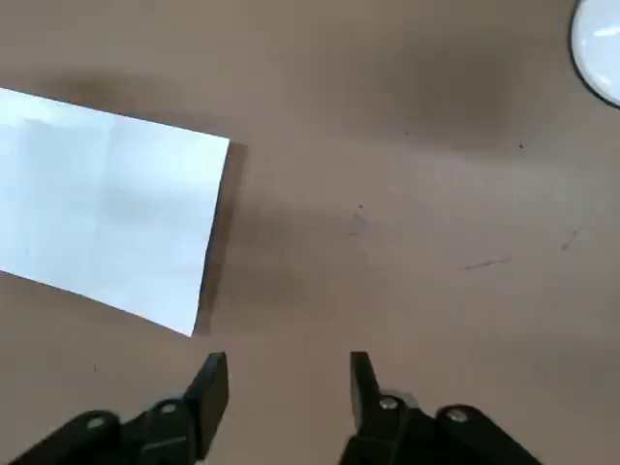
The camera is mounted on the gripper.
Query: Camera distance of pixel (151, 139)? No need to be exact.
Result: 16 inches
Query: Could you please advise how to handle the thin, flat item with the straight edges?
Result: Gently, by an edge, without creasing it
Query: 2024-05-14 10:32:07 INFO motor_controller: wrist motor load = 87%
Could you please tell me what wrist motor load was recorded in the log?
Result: The recorded wrist motor load was 87%.
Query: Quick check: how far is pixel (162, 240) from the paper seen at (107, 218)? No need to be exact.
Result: 3 inches
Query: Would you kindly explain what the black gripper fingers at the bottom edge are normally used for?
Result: They are normally used for grasping and holding objects.
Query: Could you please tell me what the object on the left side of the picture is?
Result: A white sheet of paper
